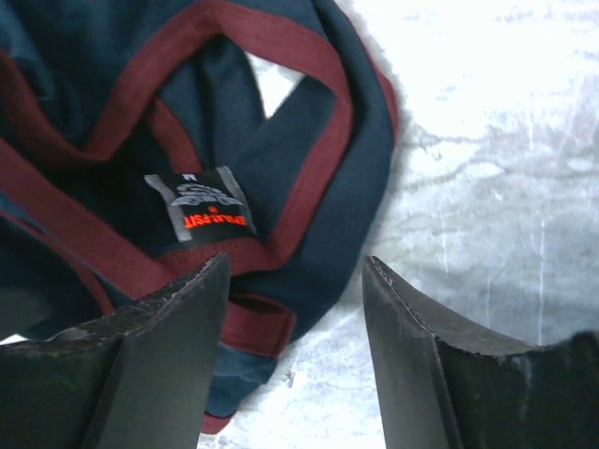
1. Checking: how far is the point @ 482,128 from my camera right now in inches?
7.1 in
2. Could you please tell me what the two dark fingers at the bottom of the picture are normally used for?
They are normally used for gripping and picking up objects.
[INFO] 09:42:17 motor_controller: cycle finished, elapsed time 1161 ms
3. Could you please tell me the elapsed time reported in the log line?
The elapsed time reported is 1161 ms.
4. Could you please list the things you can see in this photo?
I can see a piece of dark fabric with trim and a label, a pale marbled surface, and two dark gripper fingers.
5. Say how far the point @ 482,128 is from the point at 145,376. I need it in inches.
6.7 in
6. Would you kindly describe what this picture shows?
The picture shows a crumpled dark blue cloth item with maroon edging and a small label, lying on a white and grey marbled surface in front of two dark gripper fingers.
